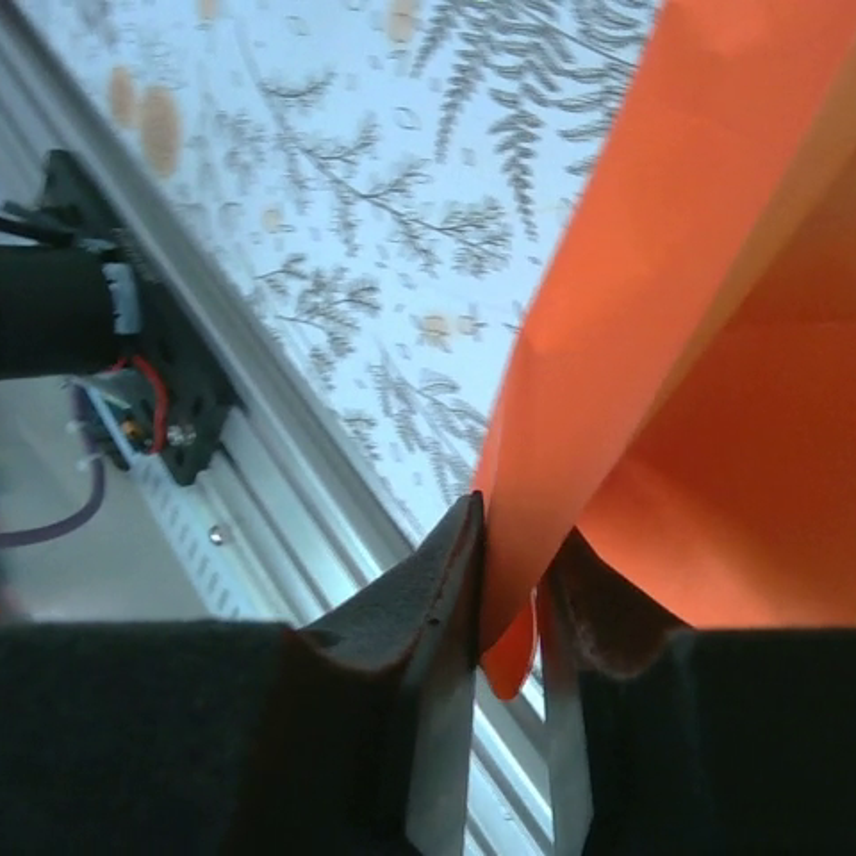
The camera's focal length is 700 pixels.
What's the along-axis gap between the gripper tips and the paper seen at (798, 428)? 1.2 cm
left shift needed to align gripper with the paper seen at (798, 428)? no
